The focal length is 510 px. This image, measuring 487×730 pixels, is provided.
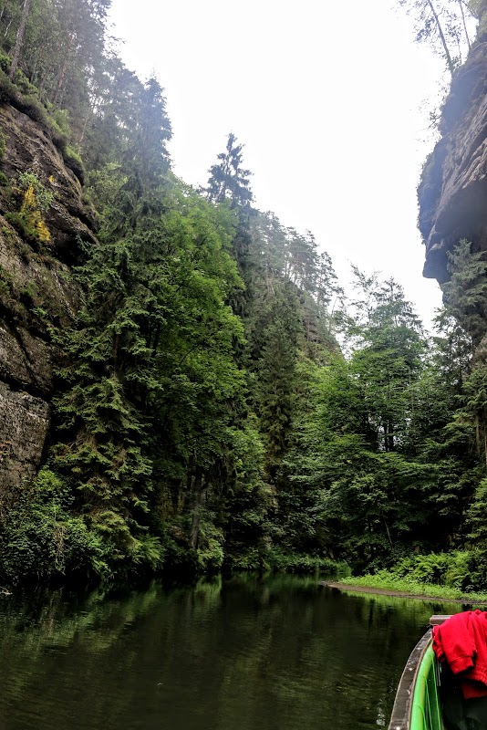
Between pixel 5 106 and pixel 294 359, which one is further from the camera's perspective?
pixel 294 359

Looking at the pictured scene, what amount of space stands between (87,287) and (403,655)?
1809 centimetres

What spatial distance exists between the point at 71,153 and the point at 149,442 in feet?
52.3

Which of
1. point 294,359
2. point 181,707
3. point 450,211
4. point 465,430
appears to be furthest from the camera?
point 294,359

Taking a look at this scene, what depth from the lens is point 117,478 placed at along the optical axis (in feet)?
53.1

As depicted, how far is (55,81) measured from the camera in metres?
33.0

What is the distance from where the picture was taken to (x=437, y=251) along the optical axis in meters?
32.2

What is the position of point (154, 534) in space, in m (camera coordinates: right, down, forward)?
(-3.50, 6.67, 20.05)

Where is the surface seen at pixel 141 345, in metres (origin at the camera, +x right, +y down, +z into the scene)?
(-3.72, -0.72, 18.61)

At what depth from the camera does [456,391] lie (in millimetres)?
25594

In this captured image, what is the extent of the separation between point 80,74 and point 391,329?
95.9 feet

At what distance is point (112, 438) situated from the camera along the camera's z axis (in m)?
17.2

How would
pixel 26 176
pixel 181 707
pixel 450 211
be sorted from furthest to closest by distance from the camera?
pixel 450 211, pixel 26 176, pixel 181 707

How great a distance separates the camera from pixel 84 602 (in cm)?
1195

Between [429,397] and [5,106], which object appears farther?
[429,397]

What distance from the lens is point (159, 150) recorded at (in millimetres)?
25734

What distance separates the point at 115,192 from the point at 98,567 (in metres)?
17.2

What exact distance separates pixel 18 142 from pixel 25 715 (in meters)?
21.9

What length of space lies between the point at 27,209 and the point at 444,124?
26593 mm

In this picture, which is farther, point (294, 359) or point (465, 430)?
point (294, 359)

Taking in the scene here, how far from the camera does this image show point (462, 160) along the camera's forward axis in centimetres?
2755

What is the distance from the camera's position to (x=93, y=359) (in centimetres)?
1788

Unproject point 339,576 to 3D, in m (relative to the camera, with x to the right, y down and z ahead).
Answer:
(5.96, 13.08, 31.52)
